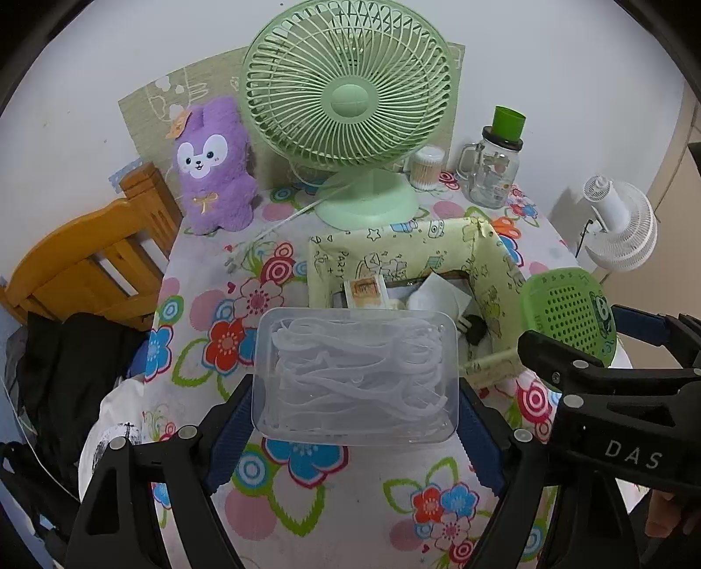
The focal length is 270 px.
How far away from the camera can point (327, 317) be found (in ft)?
0.383

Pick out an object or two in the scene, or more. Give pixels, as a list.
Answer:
- clear box [355,377]

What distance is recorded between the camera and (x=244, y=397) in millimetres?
94

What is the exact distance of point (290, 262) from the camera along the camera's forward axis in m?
0.364

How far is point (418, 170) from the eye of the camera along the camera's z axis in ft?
1.393

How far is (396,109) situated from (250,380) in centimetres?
25.1

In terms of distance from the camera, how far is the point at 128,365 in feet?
1.844

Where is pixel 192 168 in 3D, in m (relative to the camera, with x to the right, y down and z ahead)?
(-0.242, -0.207, 0.314)

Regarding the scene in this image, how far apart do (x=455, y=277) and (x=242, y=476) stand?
343 millimetres

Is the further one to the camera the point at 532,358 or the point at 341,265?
the point at 341,265

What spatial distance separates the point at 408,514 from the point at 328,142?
375 mm

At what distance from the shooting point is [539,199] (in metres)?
0.608

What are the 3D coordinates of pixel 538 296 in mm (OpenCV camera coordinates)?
(104, -5, 125)

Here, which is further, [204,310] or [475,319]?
[204,310]

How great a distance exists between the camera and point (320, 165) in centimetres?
28.4

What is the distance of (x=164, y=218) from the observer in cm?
40.0

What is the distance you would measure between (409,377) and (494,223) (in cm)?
40.8
